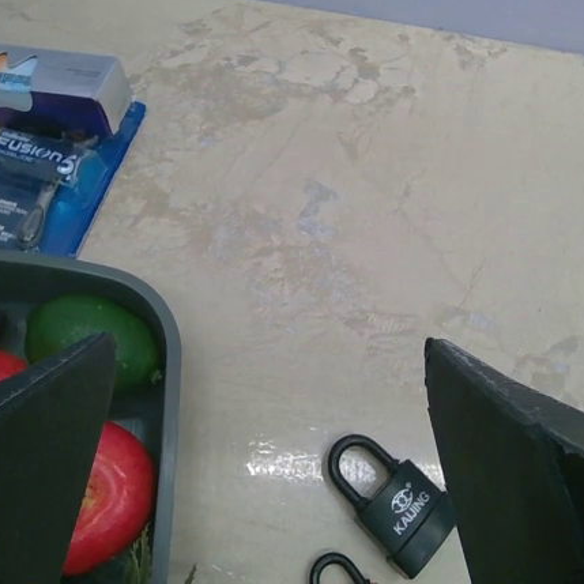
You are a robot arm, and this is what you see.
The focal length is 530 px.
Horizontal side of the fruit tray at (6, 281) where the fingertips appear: right
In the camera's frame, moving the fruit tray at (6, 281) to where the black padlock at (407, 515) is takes 25.8 cm to the right, 14.7 cm down and 1.0 cm back.
